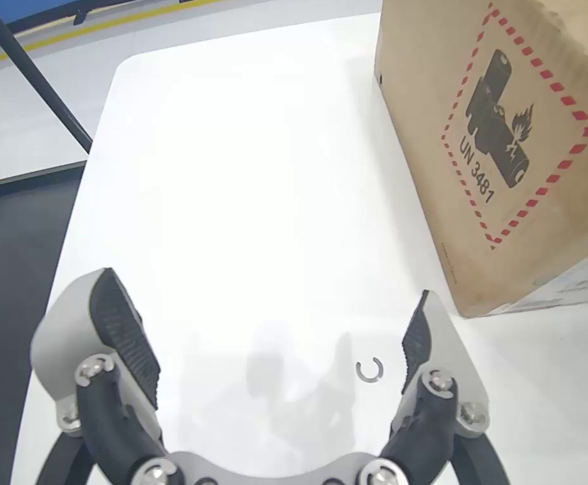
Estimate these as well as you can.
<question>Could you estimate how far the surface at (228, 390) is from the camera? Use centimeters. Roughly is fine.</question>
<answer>20 cm.</answer>
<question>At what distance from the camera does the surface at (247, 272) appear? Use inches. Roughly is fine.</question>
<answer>10 in.</answer>
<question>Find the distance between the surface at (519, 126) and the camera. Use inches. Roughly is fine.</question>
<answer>6 in.</answer>
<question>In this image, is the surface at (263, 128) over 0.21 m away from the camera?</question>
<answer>Yes.</answer>
